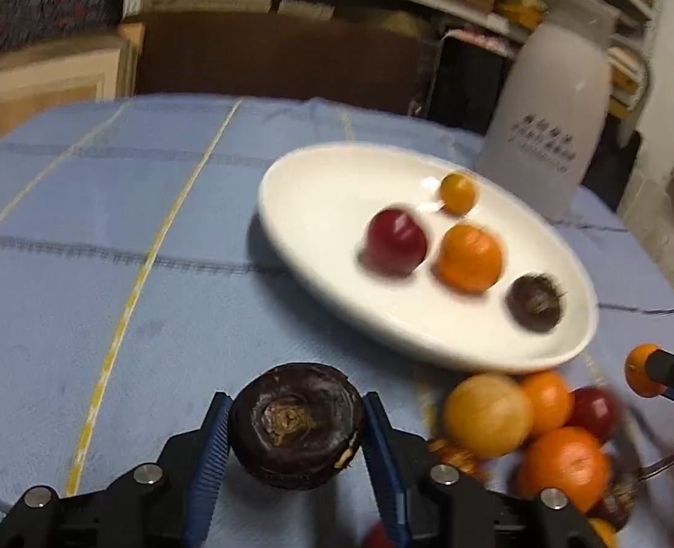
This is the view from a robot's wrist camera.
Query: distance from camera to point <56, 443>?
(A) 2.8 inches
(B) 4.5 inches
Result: (B)
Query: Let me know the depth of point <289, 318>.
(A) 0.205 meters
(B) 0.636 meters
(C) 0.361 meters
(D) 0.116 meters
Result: (A)
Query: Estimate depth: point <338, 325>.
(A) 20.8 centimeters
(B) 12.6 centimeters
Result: (A)
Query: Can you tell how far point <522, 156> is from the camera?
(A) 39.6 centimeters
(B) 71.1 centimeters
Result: (A)
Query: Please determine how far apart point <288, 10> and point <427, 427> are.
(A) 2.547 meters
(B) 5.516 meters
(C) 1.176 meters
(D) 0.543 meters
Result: (C)
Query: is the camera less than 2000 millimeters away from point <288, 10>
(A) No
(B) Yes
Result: (B)
